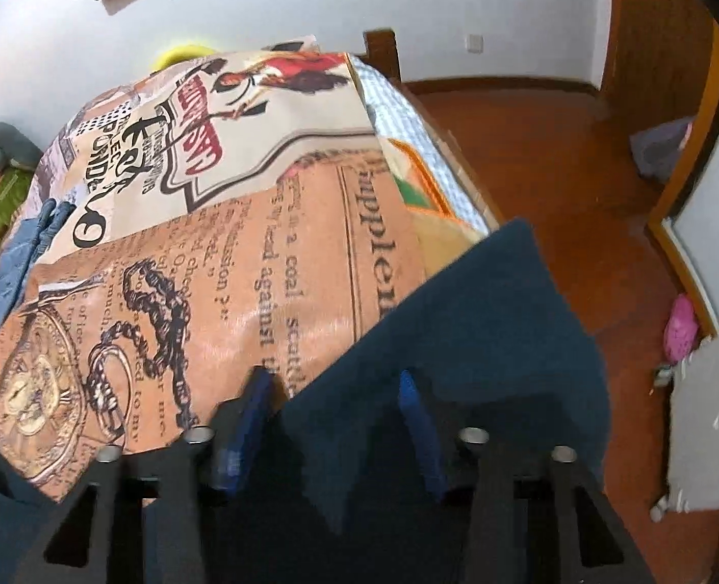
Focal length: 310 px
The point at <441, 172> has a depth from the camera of 33.9 centimetres.
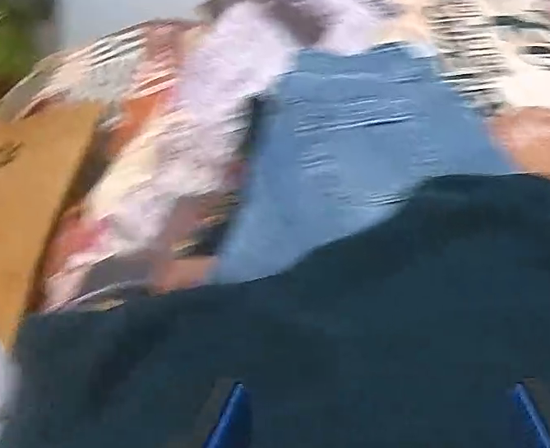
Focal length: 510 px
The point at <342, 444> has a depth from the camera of 20.3 centimetres.
